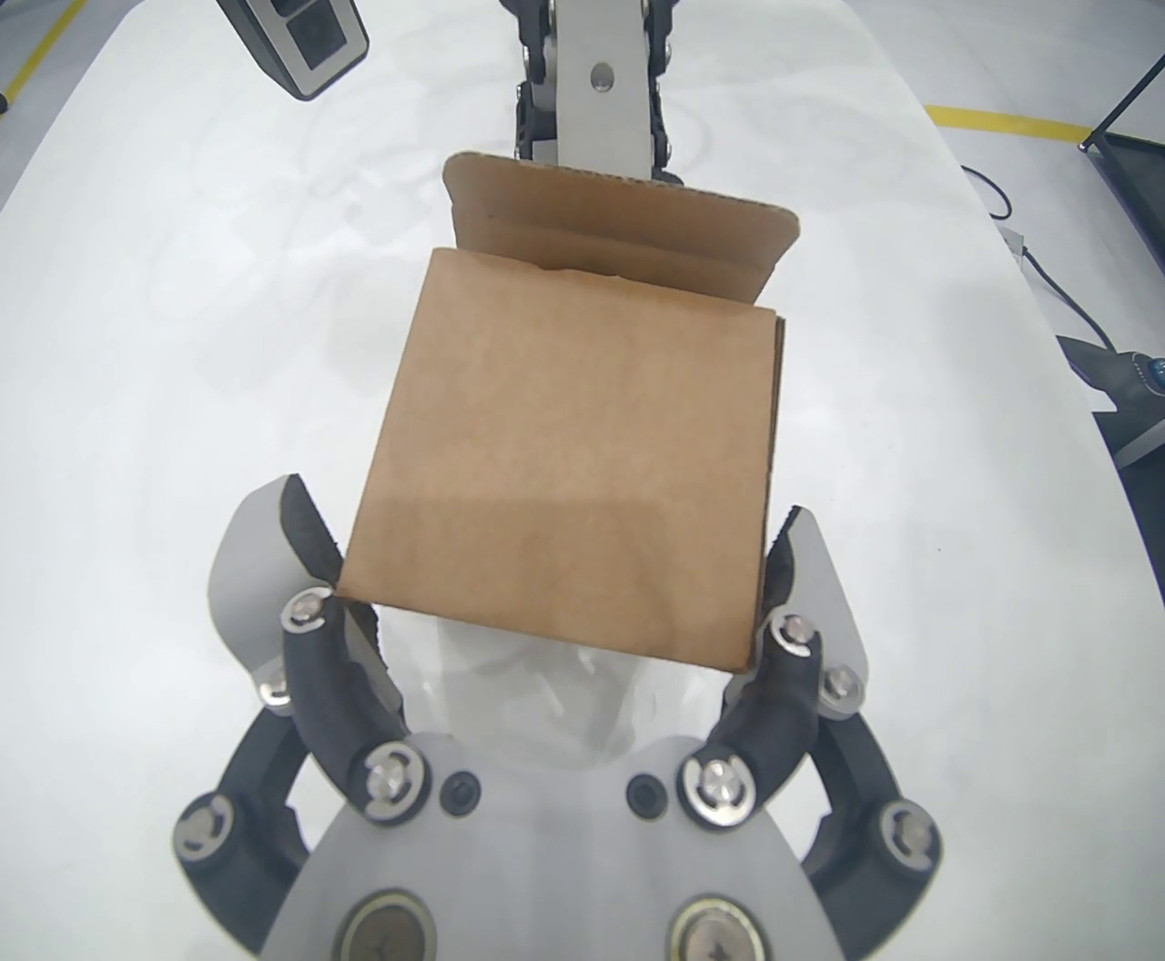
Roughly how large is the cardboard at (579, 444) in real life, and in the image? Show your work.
Physical size ≈ 9.1 cm
Edge pixels: (542, 635), (631, 180)
Size in pixels = sqrt((631 - 542)^2 + (635 - 180)^2) = 464 px
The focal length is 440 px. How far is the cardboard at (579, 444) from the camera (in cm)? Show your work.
Depth = focal length * physical size / size in pixels = 440 * 9.1 / 464 = 8.6 cm
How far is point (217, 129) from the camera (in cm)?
23.5
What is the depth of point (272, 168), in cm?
22.5
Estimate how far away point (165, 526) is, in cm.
16.3
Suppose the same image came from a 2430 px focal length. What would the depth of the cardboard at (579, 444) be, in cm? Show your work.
Depth = focal length * physical size / size in pixels = 2430 * 9.1 / 464 = 47.7 cm
